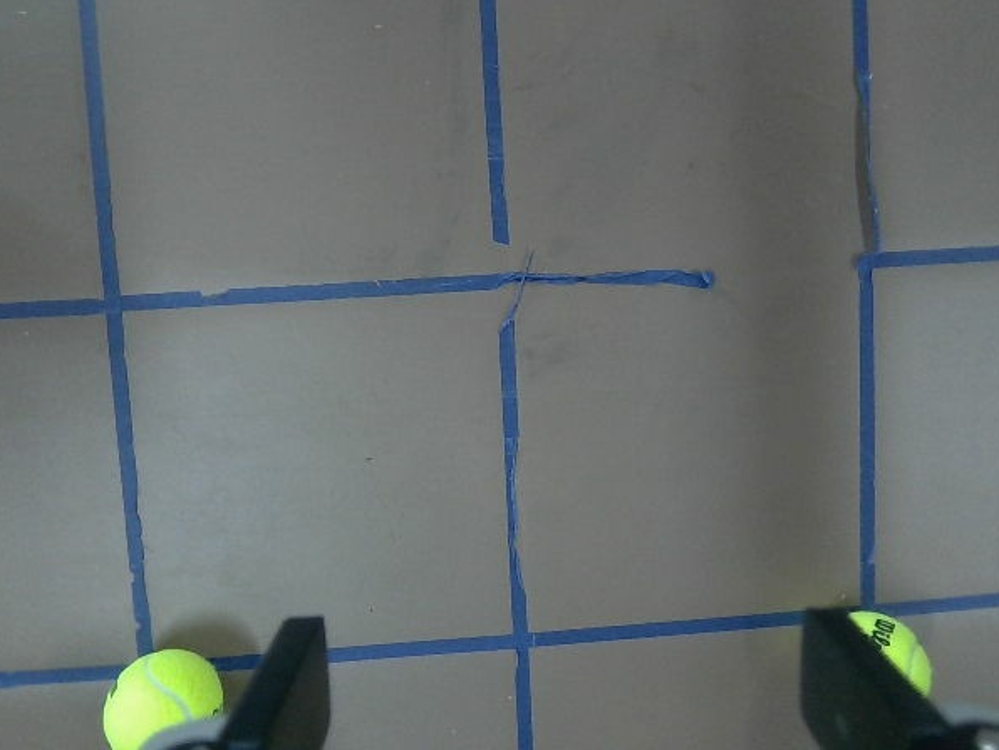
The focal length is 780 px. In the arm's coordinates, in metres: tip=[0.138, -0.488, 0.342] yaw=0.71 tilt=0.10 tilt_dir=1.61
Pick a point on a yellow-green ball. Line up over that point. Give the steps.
Yellow-green ball: at (163, 700)
Going straight down, the gripper lands at: (491, 427)
Error right in the picture ≈ -0.195 m
Error up in the picture ≈ -0.149 m
Picture right, in the arm's axes = (cos(yaw), sin(yaw)) = (cos(0.71), sin(0.71)) = (0.758, 0.652)
Picture up, in the arm's axes = (-sin(yaw), cos(yaw)) = (-0.652, 0.758)
Move = error right * picture right + error up * picture up = -0.195 * (0.758, 0.652) + (-0.149) * (-0.652, 0.758) = (-0.051, -0.240) m
New position = tip + move = (0.138, -0.488) + (-0.051, -0.240) = (0.087, -0.728) m
Distance to move = sqrt((-0.051)^2 + (-0.240)^2) = 0.245 m
Lined up before the move (within 0.02 m)? 0.245 >= 0.02, so no
